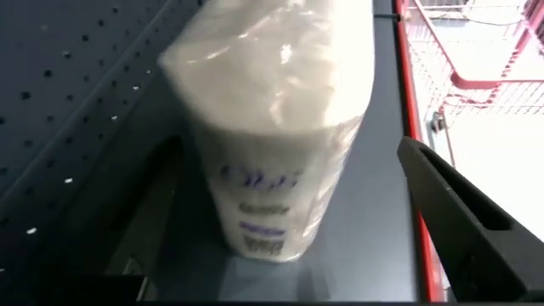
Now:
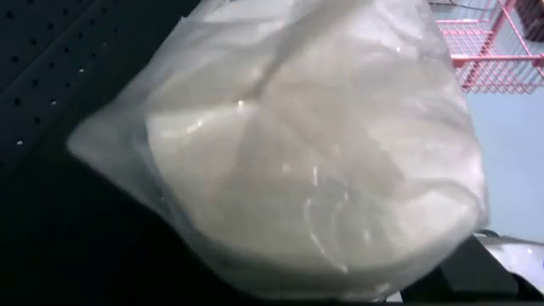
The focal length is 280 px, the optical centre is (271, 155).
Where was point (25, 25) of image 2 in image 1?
[80, 64]
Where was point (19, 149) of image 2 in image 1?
[70, 187]
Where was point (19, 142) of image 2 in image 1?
[70, 180]
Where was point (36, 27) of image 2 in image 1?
[89, 64]
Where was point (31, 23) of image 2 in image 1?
[85, 61]
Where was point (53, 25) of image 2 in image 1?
[104, 60]
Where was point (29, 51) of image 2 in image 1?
[82, 88]
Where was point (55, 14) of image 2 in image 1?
[106, 50]
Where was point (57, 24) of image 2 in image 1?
[107, 59]
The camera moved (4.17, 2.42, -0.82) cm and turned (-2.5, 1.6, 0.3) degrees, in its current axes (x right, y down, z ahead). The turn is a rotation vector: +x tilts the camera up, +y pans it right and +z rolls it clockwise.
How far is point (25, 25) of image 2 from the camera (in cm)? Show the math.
In image 1: (80, 64)
Lens distortion: small
Without the rotation = (80, 64) rotated by (2.5, -1.6, -0.3) degrees = (65, 49)
Parallax in x = 65 − 25 = 40 px
Pixels from centre = 65 − 271 = -206 px
Depth = (focal length × move right − pixels from centre × move ahead) ÷ parallax = (280 × 4.17 − (-206) × (-0.82)) ÷ 40 = (1167.6 − 168.92) ÷ 40 = 998.68 ÷ 40 = 25.0 cm
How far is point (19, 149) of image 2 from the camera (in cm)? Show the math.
In image 1: (70, 187)
Lens distortion: small
Without the rotation = (70, 187) rotated by (2.5, -1.6, -0.3) degrees = (59, 176)
Parallax in x = 59 − 19 = 40 px
Pixels from centre = 59 − 271 = -212 px
Depth = (focal length × move right − pixels from centre × move ahead) ÷ parallax = (280 × 4.17 − (-212) × (-0.82)) ÷ 40 = (1167.6 − 173.84) ÷ 40 = 993.76 ÷ 40 = 24.8 cm
